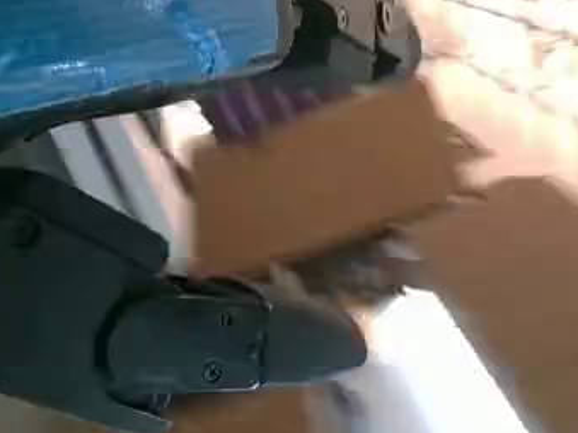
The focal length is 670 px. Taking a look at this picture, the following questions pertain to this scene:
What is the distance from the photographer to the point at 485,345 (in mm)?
2771

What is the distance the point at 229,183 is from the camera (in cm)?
459.3

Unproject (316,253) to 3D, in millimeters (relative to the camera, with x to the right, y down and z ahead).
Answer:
(182, 243, 4467)

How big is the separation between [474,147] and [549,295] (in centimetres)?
236.5

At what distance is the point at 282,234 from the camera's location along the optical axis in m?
4.499

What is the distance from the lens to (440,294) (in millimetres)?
3175

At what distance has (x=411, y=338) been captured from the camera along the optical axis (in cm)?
350.4

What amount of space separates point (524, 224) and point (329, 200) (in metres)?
1.487

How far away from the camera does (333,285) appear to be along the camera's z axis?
4.408m

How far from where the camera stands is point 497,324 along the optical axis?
2.844m

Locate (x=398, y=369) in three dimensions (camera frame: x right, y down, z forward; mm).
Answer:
(544, 759, 3336)

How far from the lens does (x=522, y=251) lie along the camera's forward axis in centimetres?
321.1

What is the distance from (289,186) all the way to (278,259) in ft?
1.684

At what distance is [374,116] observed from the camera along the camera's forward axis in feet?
15.474

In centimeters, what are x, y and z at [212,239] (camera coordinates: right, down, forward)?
(-51.1, 15.3, 448.5)
